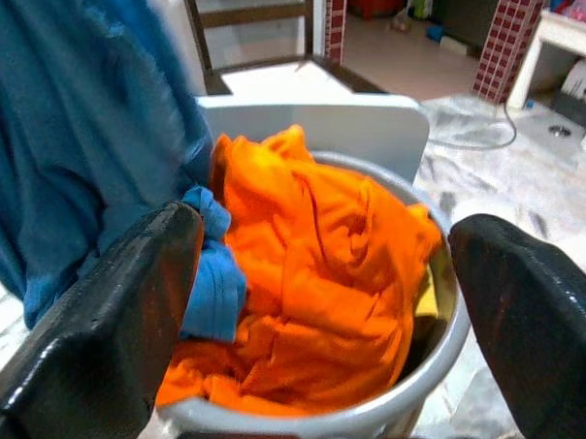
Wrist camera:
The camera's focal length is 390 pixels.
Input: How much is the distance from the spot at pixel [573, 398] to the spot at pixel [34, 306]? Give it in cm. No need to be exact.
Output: about 28 cm
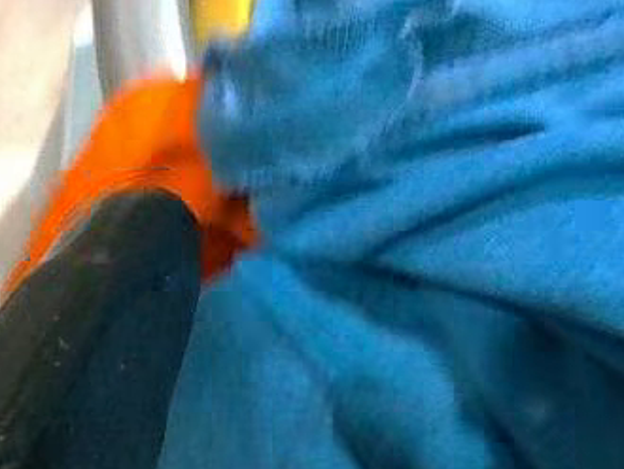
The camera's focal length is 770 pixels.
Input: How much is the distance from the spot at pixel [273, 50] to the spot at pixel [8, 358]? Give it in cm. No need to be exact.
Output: about 6 cm
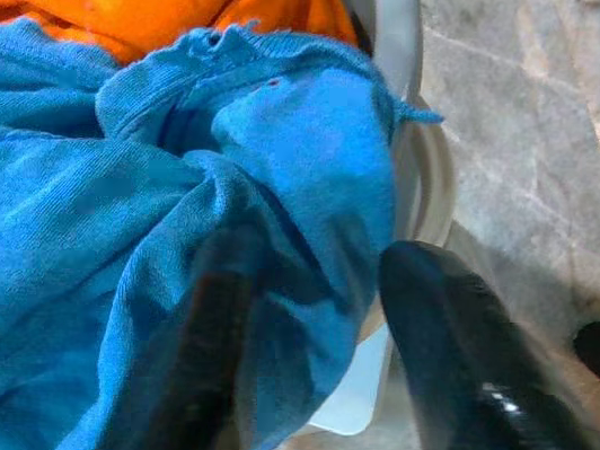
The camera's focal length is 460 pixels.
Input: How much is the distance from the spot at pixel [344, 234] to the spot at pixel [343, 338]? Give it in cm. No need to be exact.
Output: about 3 cm
